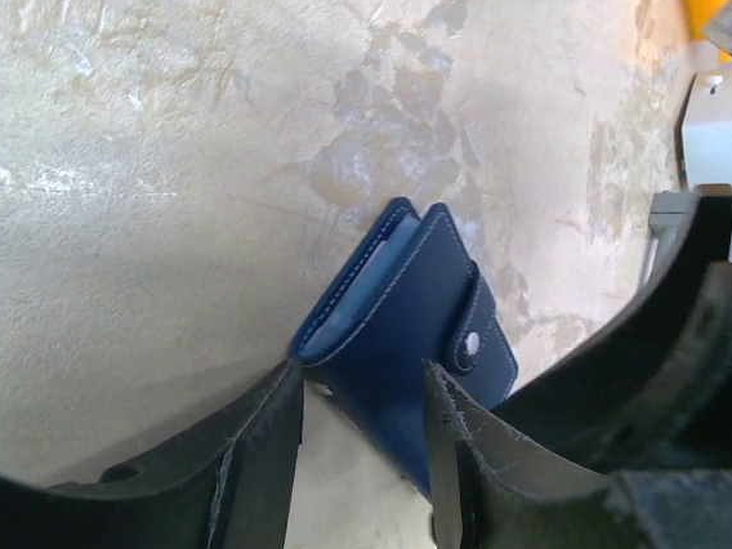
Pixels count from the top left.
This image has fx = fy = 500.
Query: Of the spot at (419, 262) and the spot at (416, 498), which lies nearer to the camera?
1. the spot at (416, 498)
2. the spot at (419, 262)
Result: 2.
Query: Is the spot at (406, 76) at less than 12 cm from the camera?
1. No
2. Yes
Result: 1.
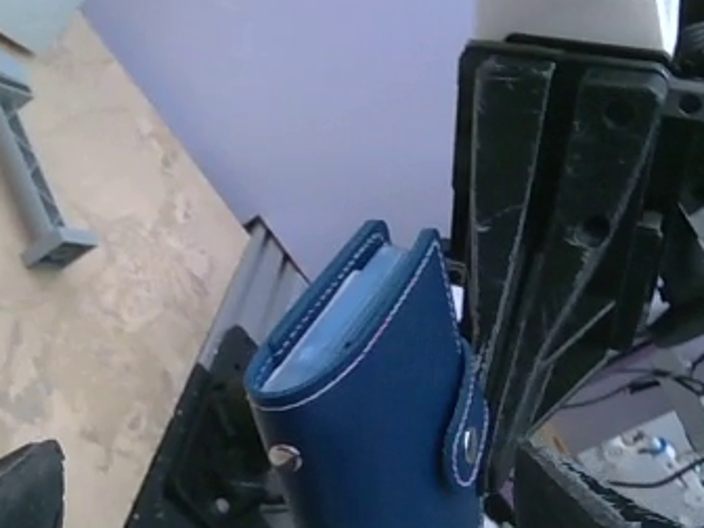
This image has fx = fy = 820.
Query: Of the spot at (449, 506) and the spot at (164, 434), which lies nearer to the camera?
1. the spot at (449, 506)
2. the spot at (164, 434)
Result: 1.
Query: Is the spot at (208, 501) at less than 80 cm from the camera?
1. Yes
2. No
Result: 1.
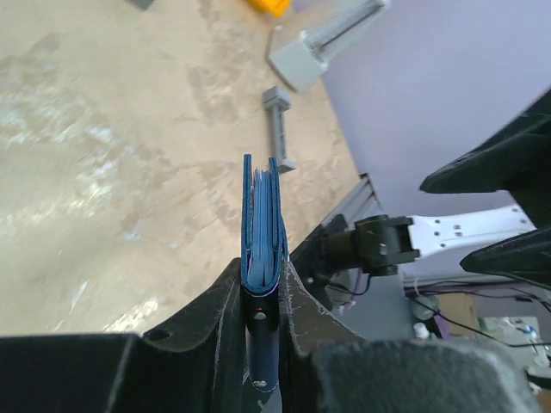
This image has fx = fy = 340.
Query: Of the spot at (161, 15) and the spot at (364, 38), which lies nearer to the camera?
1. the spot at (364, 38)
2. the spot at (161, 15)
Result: 2.
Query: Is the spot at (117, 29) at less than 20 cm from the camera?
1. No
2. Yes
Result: 1.
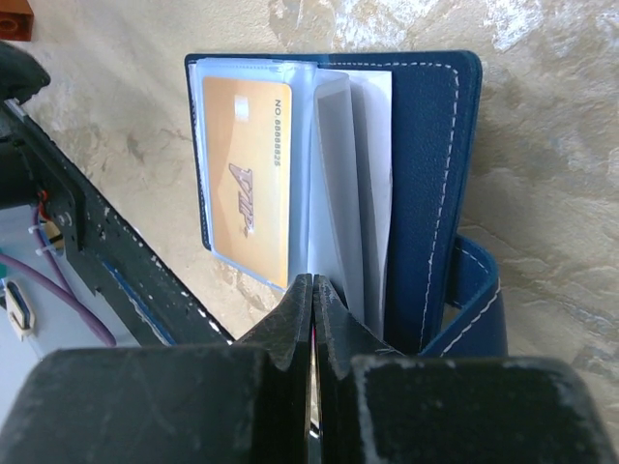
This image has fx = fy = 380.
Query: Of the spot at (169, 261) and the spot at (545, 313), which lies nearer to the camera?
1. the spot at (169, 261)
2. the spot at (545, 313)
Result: 2.
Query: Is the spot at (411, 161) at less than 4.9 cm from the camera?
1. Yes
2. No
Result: 2.
